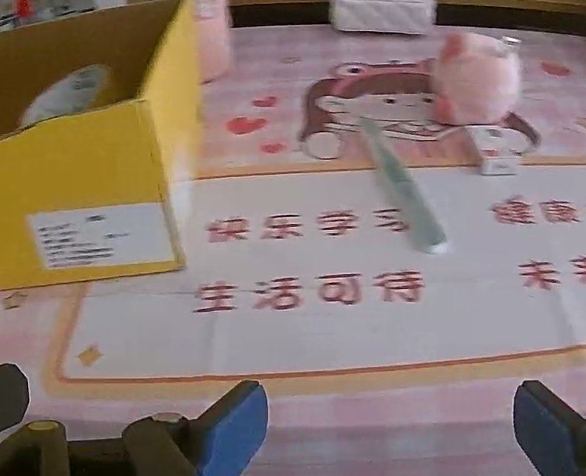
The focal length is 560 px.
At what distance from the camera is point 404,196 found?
1.274 feet

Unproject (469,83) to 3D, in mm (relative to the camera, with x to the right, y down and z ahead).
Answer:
(145, -131, 446)

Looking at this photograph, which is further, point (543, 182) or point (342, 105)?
point (342, 105)

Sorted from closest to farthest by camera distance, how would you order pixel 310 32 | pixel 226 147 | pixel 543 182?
1. pixel 543 182
2. pixel 226 147
3. pixel 310 32

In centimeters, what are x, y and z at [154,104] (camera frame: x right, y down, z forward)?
(-7.8, -7.3, 30.1)

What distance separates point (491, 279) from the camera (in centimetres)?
32.7

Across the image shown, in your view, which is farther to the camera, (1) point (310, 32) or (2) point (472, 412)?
(1) point (310, 32)

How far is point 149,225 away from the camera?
32.9cm

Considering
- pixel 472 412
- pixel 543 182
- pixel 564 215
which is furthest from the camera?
pixel 543 182

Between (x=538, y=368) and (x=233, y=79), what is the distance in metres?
0.438

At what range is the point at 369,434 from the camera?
255mm

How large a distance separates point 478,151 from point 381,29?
0.301 metres

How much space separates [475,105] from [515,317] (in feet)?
0.729

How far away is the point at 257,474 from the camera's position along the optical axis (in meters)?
0.243

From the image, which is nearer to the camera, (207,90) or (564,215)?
(564,215)

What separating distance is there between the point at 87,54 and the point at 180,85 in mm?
135

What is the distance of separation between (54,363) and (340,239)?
0.196 metres

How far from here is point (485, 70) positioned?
1.422 ft

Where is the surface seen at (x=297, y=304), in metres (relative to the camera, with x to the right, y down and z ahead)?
(0.002, 0.038, 0.324)

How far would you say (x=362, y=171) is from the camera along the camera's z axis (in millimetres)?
426

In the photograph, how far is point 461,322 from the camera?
0.993 feet

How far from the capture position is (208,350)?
30.3cm

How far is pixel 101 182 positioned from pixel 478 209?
250 millimetres
